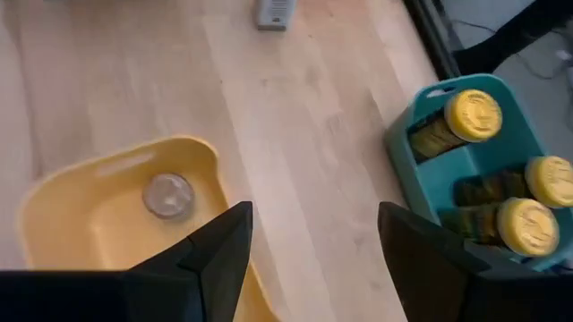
Give your best guess for how wide the grey-lidded jar at (x=168, y=194) is. In metres, please. Digits only.
0.040

depth of the grey-lidded jar at (x=168, y=194)
In metres, please. Digits only.
0.237

